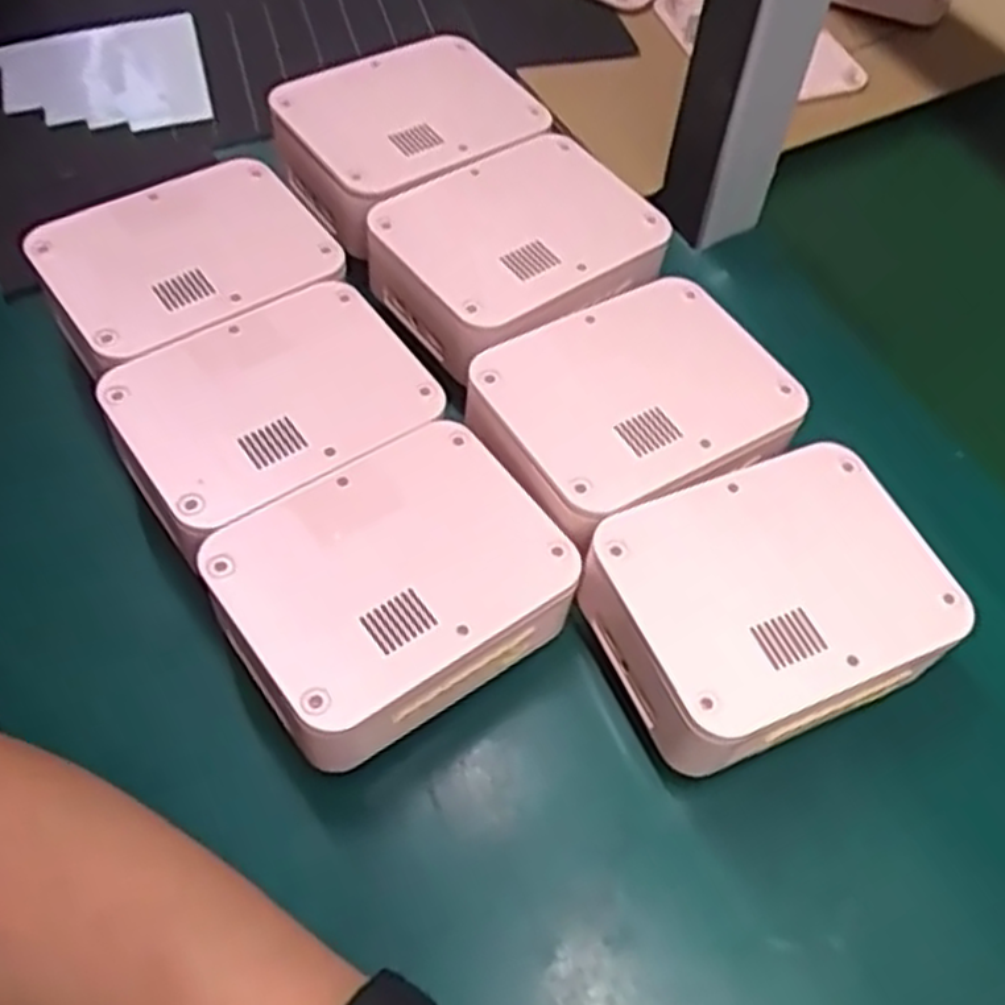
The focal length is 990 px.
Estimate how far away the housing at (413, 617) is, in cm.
40.2
